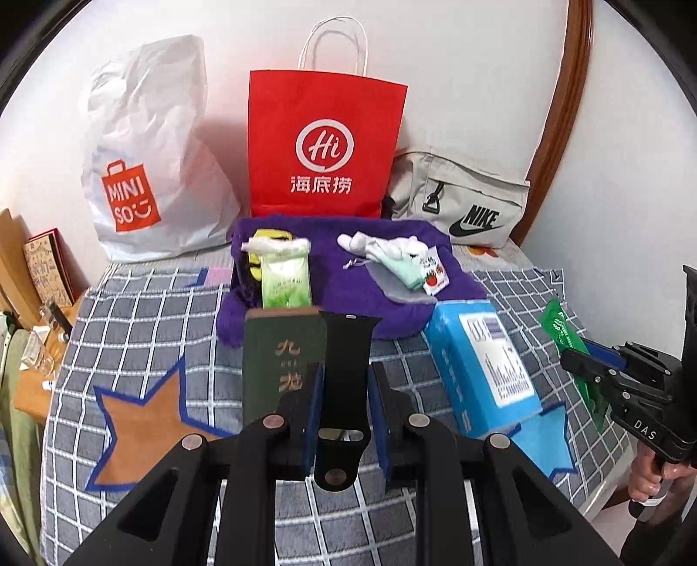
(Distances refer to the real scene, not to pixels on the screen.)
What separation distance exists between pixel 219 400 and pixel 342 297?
0.196m

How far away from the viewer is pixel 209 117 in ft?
1.124

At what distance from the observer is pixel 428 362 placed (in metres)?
0.305

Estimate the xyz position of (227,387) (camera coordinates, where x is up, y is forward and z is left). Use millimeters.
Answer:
(-85, 241, 117)

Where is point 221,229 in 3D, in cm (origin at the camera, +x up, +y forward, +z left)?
(11.2, 37.0, 18.9)

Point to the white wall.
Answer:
[458, 65]

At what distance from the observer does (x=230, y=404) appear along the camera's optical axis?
9.04 inches

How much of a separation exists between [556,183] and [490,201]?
12.97 inches

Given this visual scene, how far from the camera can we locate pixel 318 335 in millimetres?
235

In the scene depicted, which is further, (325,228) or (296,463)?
(325,228)

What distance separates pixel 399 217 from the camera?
50.6 cm

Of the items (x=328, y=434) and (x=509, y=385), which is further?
(x=509, y=385)

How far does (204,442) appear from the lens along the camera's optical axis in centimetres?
6.5

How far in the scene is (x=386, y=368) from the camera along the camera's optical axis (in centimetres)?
28.9

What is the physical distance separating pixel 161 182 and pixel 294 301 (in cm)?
22.4

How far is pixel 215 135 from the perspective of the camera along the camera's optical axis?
0.369m

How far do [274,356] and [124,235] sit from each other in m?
0.301
